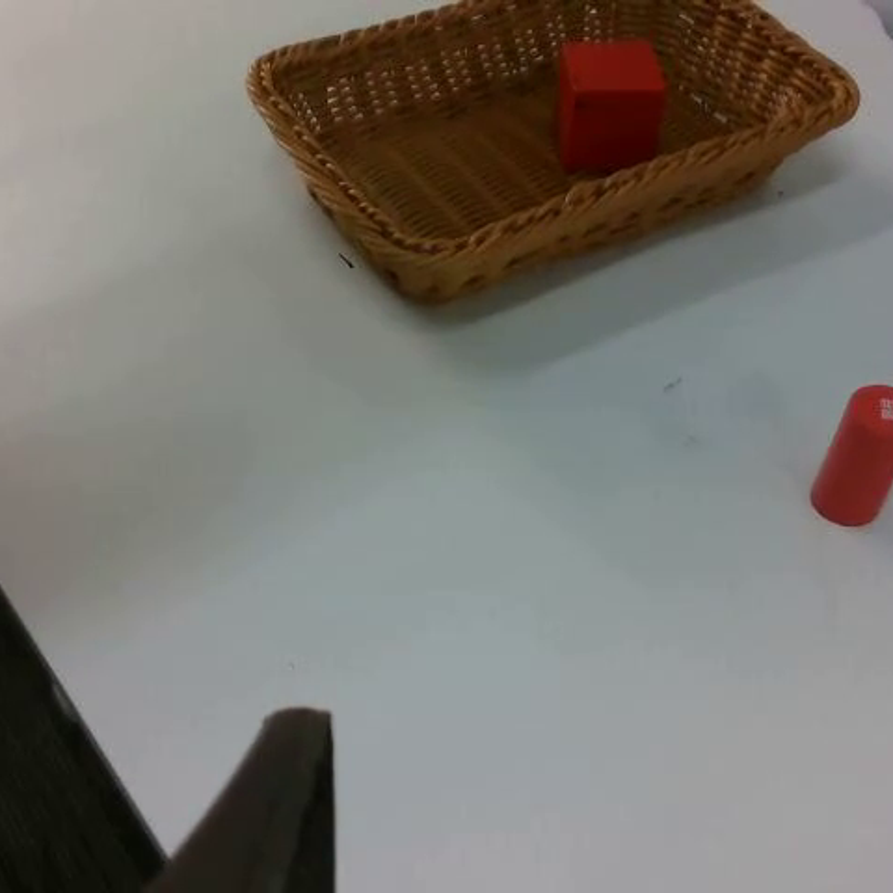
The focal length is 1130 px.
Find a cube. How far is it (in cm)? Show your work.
Position in the image: (609, 105)
Edge pixels: (559, 106), (665, 106)
Apparent span = 665 - 559 = 106 px
Physical span: about 5.5 cm
Depth = focal length * physical span / apparent span = 1130 * 5.5 / 106 = 58.6 cm
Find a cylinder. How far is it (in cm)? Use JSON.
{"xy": [864, 456], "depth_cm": 45.8}
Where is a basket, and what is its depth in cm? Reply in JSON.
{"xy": [419, 252], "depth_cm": 52.2}
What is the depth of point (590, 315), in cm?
57.7
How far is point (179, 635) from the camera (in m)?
0.450
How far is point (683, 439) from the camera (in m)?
0.521
